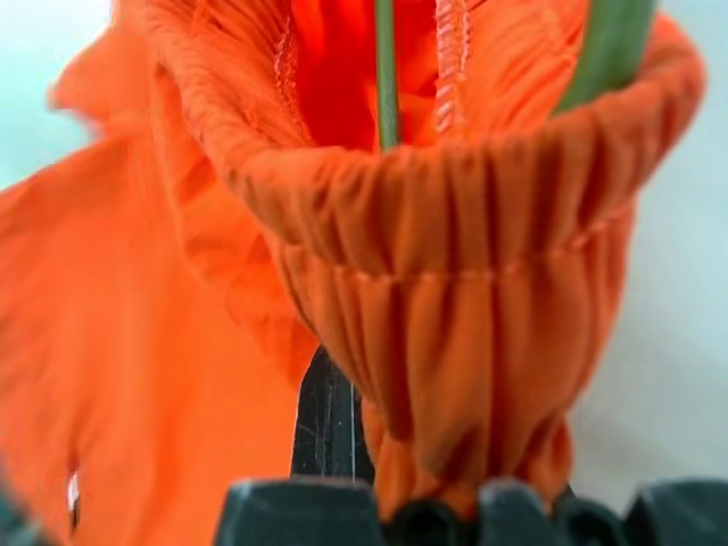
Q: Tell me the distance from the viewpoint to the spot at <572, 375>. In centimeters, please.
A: Roughly 8.4 centimeters.
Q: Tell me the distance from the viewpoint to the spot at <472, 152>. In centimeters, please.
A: Roughly 7.5 centimeters.
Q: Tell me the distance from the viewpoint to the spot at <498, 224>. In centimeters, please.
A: Roughly 7.8 centimeters.
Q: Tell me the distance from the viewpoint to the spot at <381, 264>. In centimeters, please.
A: Roughly 8.1 centimeters.
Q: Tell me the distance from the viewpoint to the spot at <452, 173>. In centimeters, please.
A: Roughly 7.5 centimeters.
